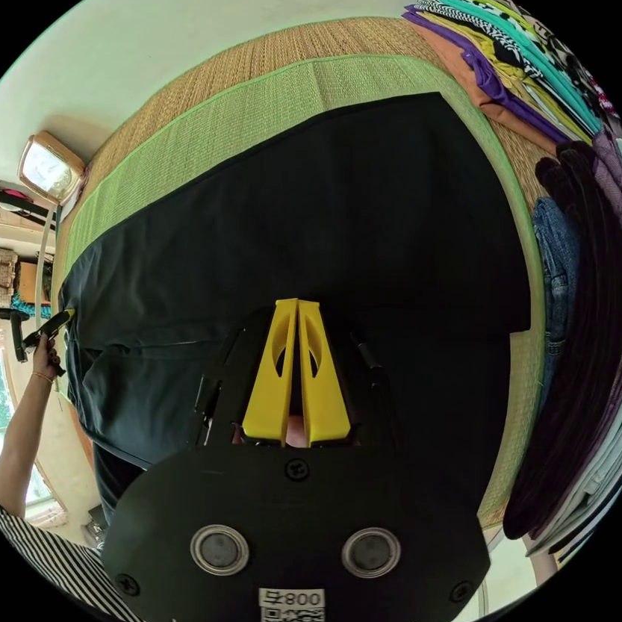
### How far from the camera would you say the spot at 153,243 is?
It's about 251mm away.

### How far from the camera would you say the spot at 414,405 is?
It's about 168mm away.

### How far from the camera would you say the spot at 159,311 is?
It's about 243mm away.

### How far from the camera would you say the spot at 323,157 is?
It's about 188mm away.

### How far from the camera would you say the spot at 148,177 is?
It's about 267mm away.

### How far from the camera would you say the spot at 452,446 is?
It's about 156mm away.

